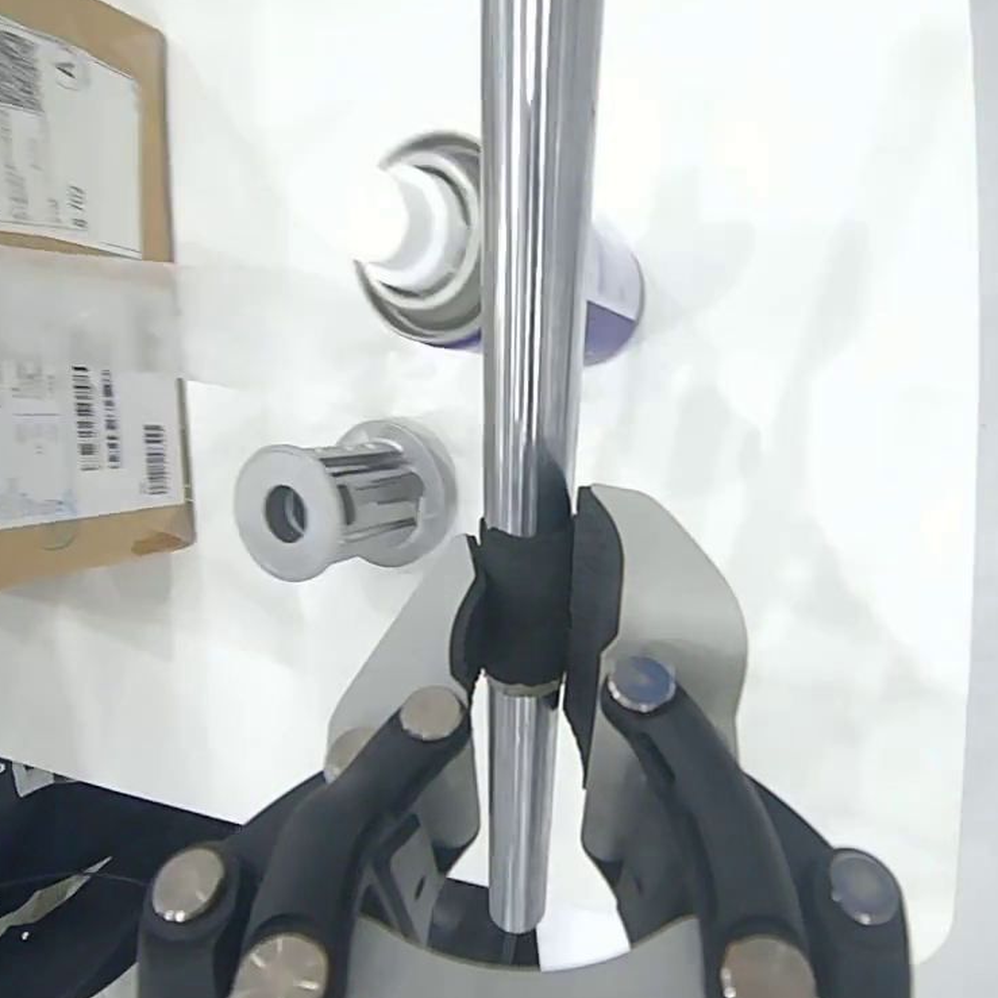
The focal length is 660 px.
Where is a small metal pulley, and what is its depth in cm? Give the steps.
Position in the image: (342, 492)
Opposite edges: (235, 516), (455, 484)
Apparent size = √((455 − 235)² + (516 − 484)²) = 222 px
Actual size ≈ 7.9 cm
Distance = focal length × actual size / apparent size = 660 × 7.9 / 222 = 23.5 cm
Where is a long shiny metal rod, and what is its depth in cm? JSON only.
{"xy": [534, 135], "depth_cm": 8.1}
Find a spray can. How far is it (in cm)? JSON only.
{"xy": [434, 243], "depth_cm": 12.7}
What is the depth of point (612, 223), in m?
0.219
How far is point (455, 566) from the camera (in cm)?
11.5
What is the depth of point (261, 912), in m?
0.063
